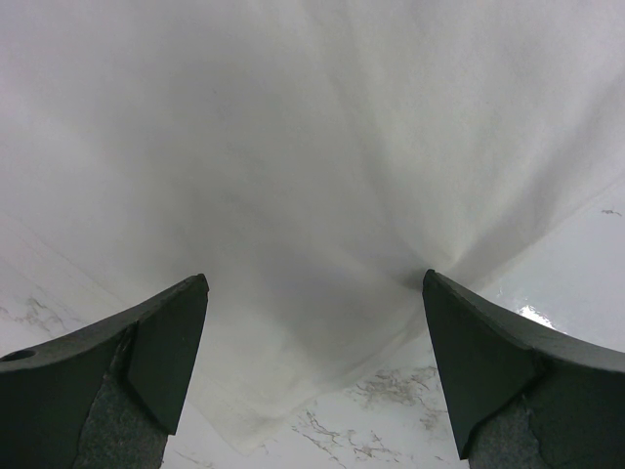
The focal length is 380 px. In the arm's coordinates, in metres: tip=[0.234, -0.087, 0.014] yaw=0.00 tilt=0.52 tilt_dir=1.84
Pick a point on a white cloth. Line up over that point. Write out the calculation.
White cloth: pixel (305, 151)
Where the gripper would land: (316, 275)
Error right in the picture ~ -0.004 m
Error up in the picture ~ 0.050 m
Picture right, in the arm's axes = (cos(yaw), sin(yaw)) = (cos(0.00), sin(0.00)) = (1.000, 0.000)
Picture up, in the arm's axes = (-sin(yaw), cos(yaw)) = (0.000, 1.000)
Move = error right * picture right + error up * picture up = -0.004 * (1.000, 0.000) + 0.050 * (0.000, 1.000) = (-0.004, 0.050) m
Target = tip + move = (0.234, -0.087) + (-0.004, 0.050) = (0.230, -0.037) m
Distance to move = sqrt((-0.004)**2 + 0.050**2) = 0.050 m
Lined up before moving (within 0.02 m)? 0.050 >= 0.02, so no
